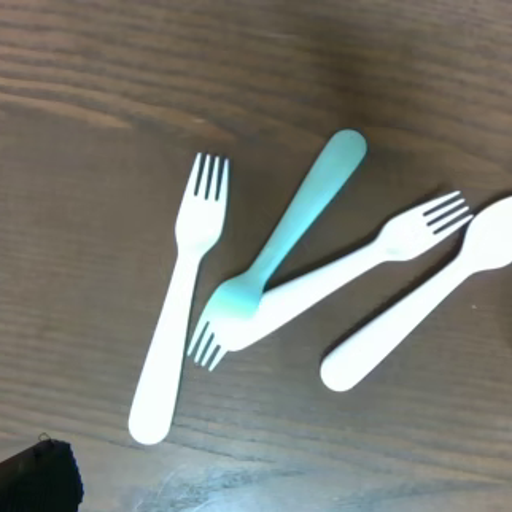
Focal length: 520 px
teleop check: sideways distance from claw to the white spoon at x=503, y=229? A rough figure will do.
Close to 4 in to the right.
Gripper pointing at the white plastic fork at x=205, y=197 with under 1 in of offset from its axis? (Y/N)
N.
Advance the TCP 20 in along its approach direction: would it remain short of the white plastic fork at x=205, y=197? (Y/N)
N.
How far would the fingers have to move in a straight line to touch the teal utensil at x=234, y=302? A rough figure will do.
I estimate 8 in.
